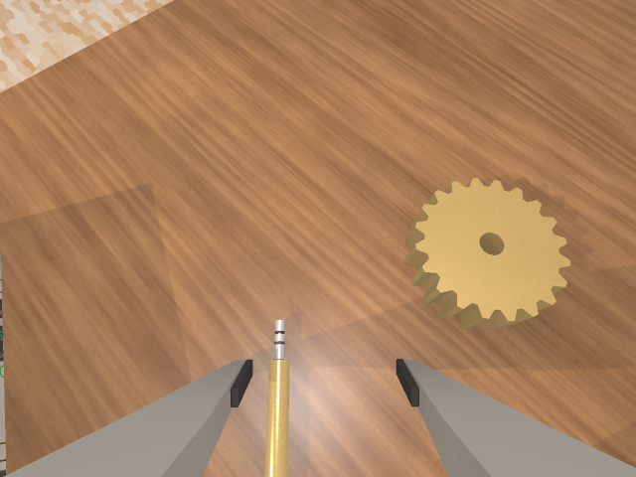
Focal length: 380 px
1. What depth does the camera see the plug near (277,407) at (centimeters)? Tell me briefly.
In this image, the depth of the plug near (277,407) is roughly 11.8 centimeters.
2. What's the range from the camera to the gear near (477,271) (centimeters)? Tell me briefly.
The gear near (477,271) has a depth from the camera of 12.8 centimeters.
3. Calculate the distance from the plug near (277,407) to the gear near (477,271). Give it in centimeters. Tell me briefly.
The straight-line distance between the plug near (277,407) and the gear near (477,271) is 8.0 centimeters.
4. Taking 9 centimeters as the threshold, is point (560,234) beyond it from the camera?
yep
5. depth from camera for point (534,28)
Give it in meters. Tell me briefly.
Point (534,28) is at a depth of 0.202 meters.
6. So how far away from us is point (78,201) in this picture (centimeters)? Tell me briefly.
Measured from the camera, point (78,201) is 15.3 centimeters away.
